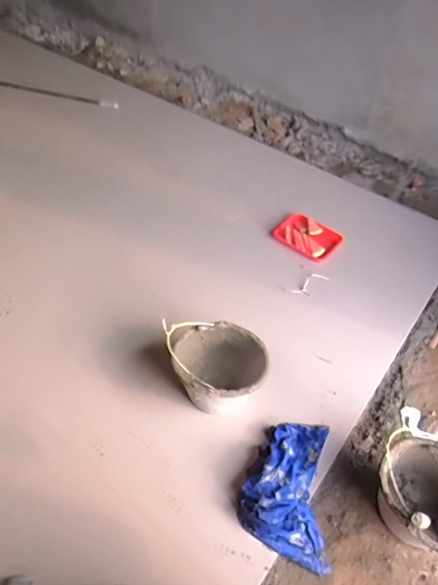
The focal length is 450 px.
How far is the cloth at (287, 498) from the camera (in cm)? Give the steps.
Edge pixels: (315, 425), (316, 575)
Actual size ≈ 41.9 cm
Size in the image = √((316 - 315)² + (575 - 425)²) = 150 px
Depth = focal length · actual size / size in the image = 450 · 41.9 / 150 = 125.7 cm
